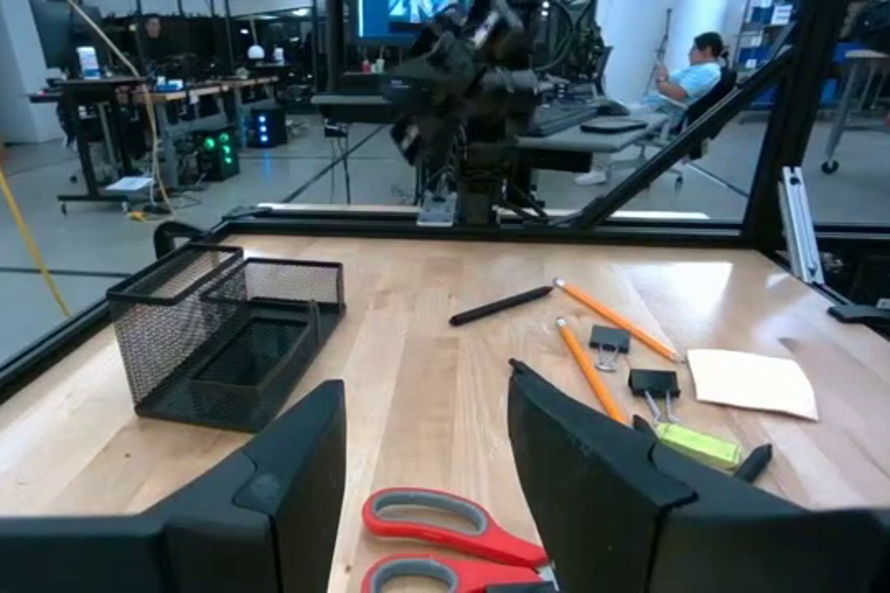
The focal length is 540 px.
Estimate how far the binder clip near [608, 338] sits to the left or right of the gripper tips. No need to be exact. Best guess: 0.19 metres to the right.
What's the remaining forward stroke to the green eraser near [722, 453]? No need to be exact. 0.18 metres forward.
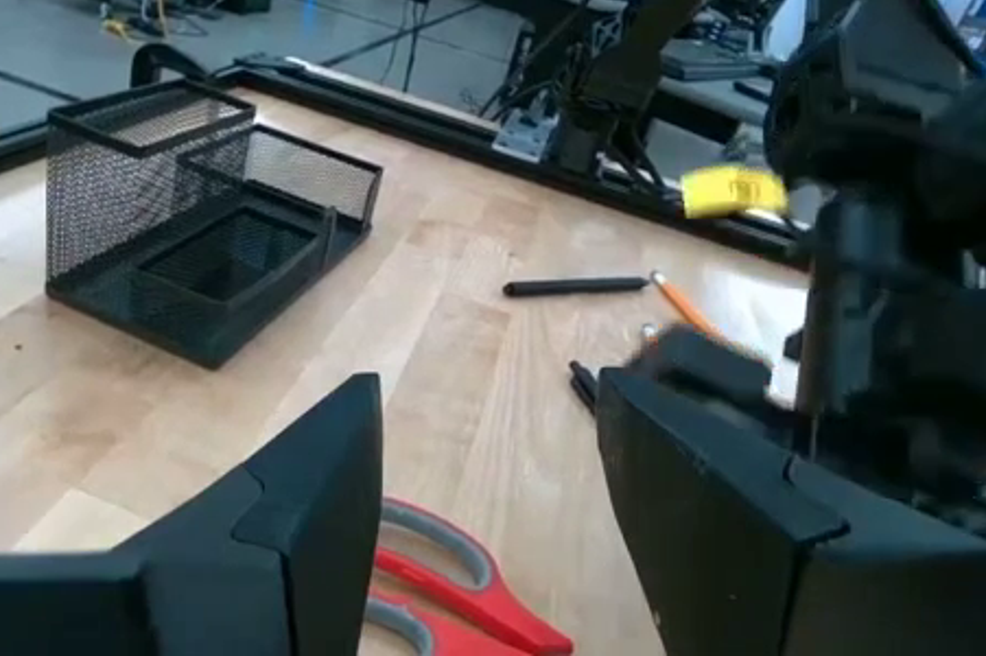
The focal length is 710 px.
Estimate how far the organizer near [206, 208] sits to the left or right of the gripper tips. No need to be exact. Best guess: 0.13 metres to the left.
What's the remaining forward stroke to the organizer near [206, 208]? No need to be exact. 0.28 metres forward.
